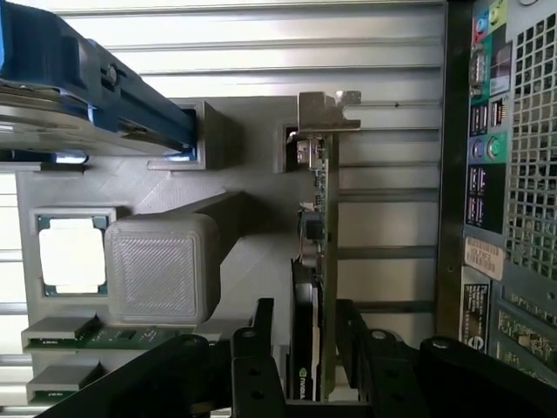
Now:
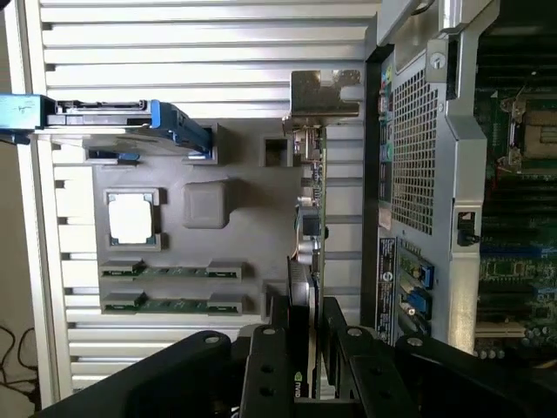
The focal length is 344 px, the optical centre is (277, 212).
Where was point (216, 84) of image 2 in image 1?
[205, 44]
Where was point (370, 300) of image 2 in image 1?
hidden
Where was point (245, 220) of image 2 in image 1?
[256, 253]
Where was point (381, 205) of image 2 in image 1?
[473, 233]
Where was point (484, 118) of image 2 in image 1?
out of view
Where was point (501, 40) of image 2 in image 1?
out of view
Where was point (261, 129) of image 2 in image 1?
[278, 113]
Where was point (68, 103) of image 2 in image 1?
out of view
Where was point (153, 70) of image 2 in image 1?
[108, 23]
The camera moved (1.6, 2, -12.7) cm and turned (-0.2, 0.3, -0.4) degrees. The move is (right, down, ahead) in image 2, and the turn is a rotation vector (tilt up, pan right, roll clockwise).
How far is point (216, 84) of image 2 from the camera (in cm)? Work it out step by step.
Match in image 1: (205, 44)
Lens distortion: small
Corrected for the turn = (205, 44) rotated by (0.2, -0.3, 0.4) degrees = (204, 42)
Shift in y = 42 - 84 = -42 px
Pixels from centre = 42 - 212 = -170 px
Depth = (focal length × move down - pixels from centre × move ahead) / shift = (344 × 2 - (-170) × (-12.7)) / (-42) = (688 - 2159) / (-42) = -1471 / (-42) = 35.0 cm
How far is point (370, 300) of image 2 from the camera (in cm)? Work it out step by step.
Match in image 1: hidden, so can't triangulate
Depth by eye ≈ 35.7 cm
